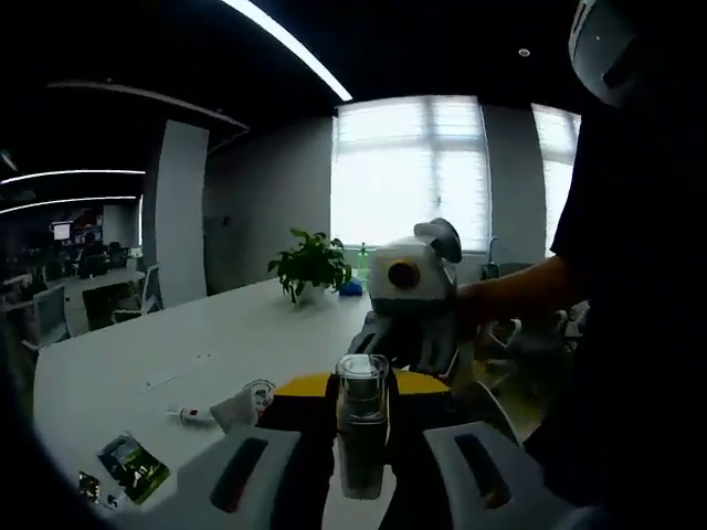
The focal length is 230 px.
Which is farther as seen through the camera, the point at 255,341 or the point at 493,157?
the point at 493,157

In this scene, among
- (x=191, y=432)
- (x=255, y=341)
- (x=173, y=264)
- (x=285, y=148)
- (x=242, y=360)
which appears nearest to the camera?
(x=191, y=432)

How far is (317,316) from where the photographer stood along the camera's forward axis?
97.7cm

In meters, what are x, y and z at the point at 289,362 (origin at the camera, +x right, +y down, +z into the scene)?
(-0.192, 0.275, 0.600)

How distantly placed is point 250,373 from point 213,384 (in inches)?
4.26

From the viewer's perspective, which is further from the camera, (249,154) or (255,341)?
(249,154)

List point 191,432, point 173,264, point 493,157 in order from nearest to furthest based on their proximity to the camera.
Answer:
point 191,432 < point 493,157 < point 173,264

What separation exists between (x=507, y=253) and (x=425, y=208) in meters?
0.990

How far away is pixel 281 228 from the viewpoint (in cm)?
288.8

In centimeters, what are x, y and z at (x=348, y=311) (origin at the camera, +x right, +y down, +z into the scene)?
(-4.4, 21.1, 104.1)

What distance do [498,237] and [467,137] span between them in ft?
3.684

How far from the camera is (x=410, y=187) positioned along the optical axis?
2351mm

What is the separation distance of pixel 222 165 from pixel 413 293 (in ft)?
13.582

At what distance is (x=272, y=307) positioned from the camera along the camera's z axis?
3.449ft

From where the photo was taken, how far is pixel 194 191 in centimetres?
237.4

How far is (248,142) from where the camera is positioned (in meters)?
2.957

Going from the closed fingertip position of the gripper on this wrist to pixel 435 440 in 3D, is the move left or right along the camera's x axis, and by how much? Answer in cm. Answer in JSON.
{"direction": "right", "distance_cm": 2.6}

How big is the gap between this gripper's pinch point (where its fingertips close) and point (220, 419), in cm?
19.1

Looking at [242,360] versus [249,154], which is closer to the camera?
[242,360]

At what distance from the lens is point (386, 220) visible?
2.493 metres

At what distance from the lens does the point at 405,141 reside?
2.286 metres

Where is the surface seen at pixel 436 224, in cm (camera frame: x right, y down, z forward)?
(7.2, -3.7, 20.3)

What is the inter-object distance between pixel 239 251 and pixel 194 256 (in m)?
0.764

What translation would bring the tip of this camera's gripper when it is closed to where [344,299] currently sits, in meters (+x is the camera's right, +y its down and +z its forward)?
(-0.071, 0.131, 1.090)

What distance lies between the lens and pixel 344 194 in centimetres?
261.4

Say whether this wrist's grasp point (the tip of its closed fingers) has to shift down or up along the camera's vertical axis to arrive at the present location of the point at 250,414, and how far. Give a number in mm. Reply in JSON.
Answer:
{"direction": "down", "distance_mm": 125}

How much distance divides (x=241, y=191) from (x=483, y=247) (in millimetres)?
3293
